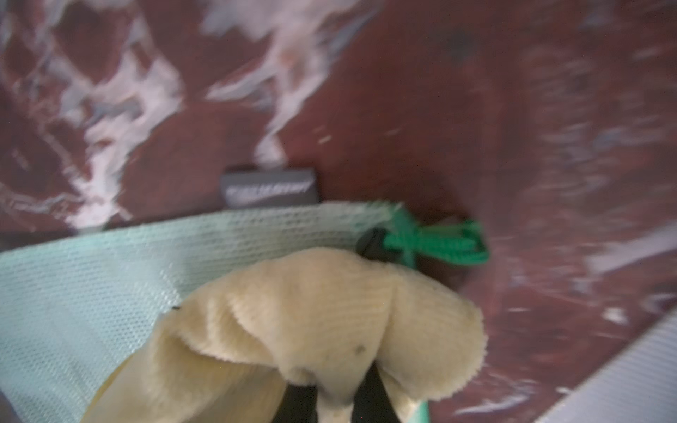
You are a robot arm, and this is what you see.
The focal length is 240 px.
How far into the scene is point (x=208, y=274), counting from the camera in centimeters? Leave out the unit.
10.8
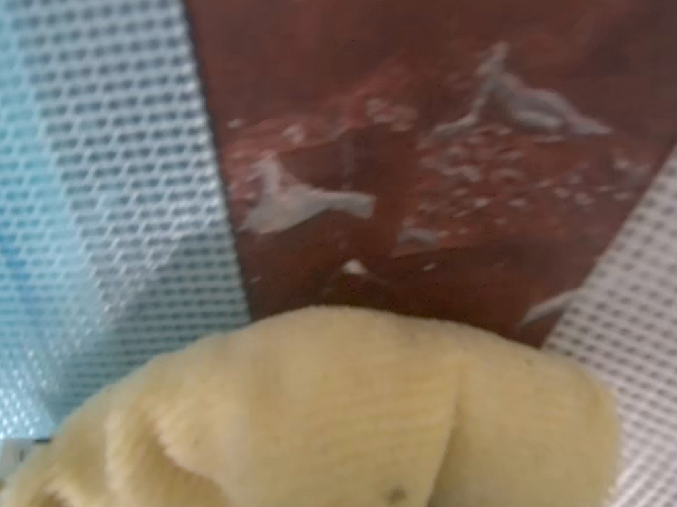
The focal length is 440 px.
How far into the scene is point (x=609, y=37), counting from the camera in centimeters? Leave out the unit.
6.9
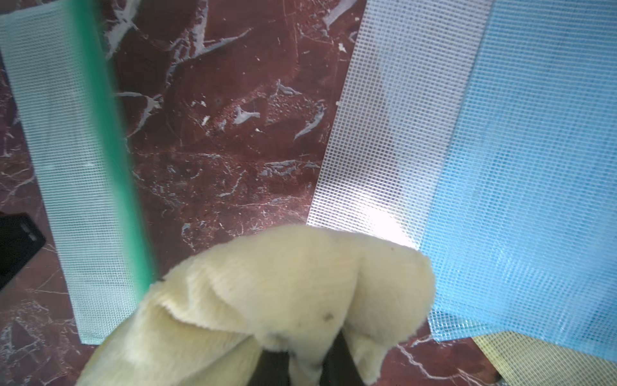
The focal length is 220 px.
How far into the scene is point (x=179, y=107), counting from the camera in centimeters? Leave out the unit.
20.7
